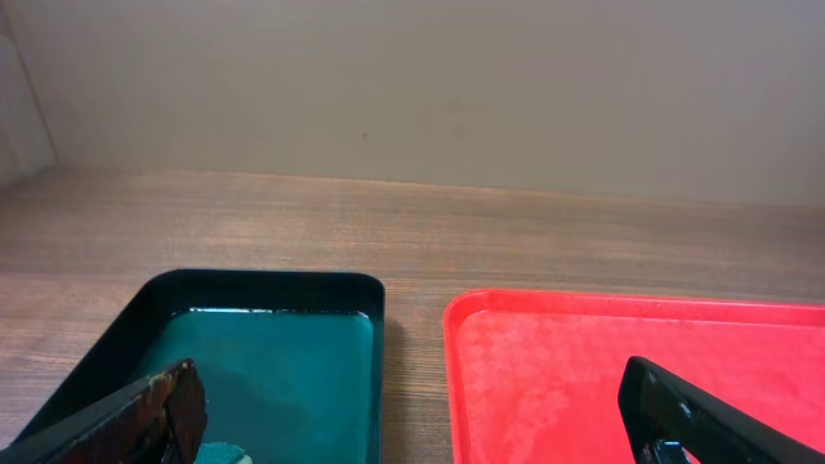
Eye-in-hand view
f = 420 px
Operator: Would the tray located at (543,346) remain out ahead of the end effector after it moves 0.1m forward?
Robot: yes
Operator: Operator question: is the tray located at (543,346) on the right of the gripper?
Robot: yes
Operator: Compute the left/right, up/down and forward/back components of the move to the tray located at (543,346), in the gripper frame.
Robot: right: 0.107m, then down: 0.163m, then forward: 0.198m
